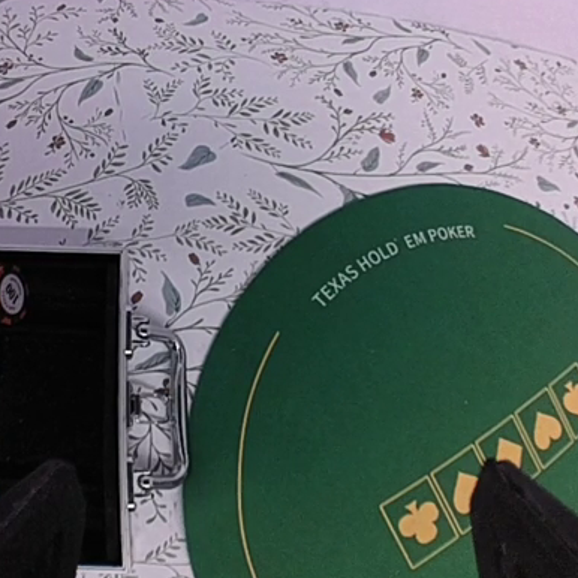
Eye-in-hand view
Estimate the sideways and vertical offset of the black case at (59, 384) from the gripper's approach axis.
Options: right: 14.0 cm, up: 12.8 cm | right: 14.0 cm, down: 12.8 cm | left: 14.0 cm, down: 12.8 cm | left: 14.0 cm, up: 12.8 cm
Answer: left: 14.0 cm, down: 12.8 cm
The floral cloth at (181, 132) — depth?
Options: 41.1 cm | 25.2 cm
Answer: 41.1 cm
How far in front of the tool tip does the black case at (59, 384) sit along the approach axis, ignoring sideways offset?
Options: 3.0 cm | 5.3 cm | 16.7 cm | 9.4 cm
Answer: 16.7 cm
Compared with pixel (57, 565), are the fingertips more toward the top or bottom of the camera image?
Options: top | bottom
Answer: top
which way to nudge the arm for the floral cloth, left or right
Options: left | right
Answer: left
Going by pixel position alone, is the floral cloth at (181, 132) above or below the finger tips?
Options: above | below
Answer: above
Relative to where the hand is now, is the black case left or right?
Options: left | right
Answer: left
